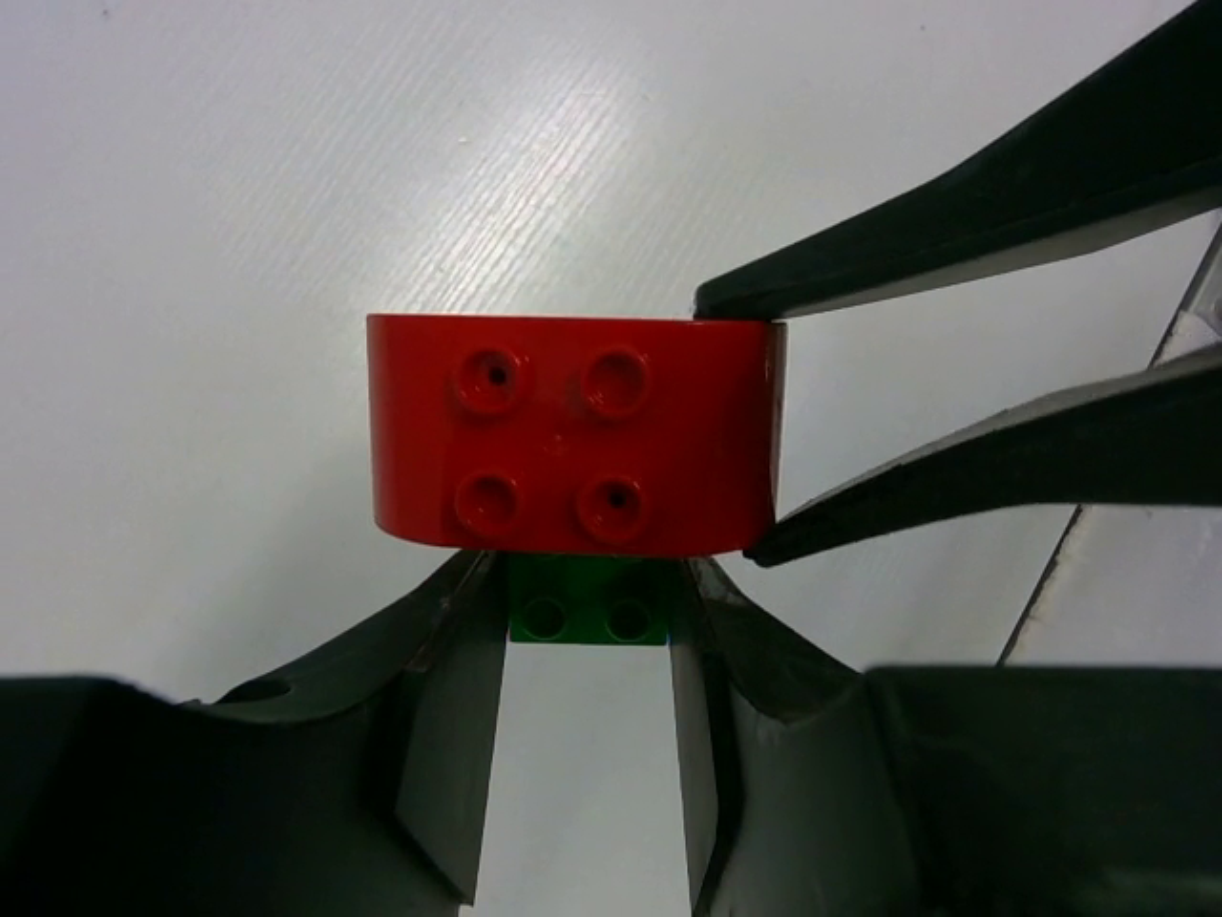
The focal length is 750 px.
> What's the distance from my viewpoint to the smaller green brick?
1. 0.135m
2. 0.072m
3. 0.255m
1
> how wide the red rounded lego is?
1. 0.020m
2. 0.013m
3. 0.030m
3
> The red rounded lego: how long?
1. 0.013m
2. 0.057m
3. 0.027m
2
> How far away does the red rounded lego sit from the point where this was shot?
1. 0.363m
2. 0.096m
3. 0.186m
2
